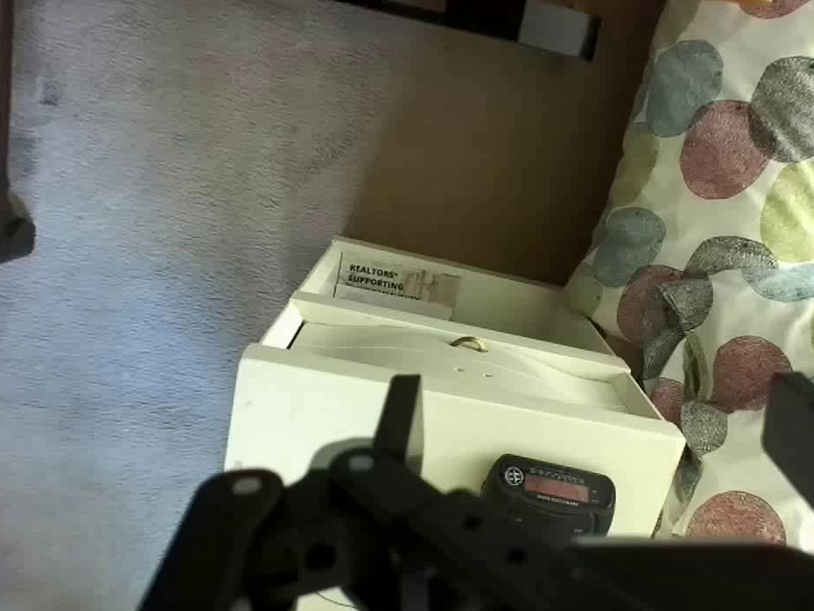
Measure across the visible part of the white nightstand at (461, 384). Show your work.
Real span ≈ 44.9 cm
Endpoints: (247, 350), (660, 416)
Span in pixels = √((660 - 247)² + (416 - 350)²) = 418 px
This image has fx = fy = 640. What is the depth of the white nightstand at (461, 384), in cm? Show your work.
Depth = focal length · real span / span in pixels = 640 · 44.9 / 418 = 68.7 cm
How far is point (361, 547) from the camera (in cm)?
11.4
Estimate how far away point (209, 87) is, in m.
1.165
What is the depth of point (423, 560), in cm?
9.1
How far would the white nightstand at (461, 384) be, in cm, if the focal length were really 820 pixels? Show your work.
Depth = focal length · real span / span in pixels = 820 · 44.9 / 418 = 88.1 cm
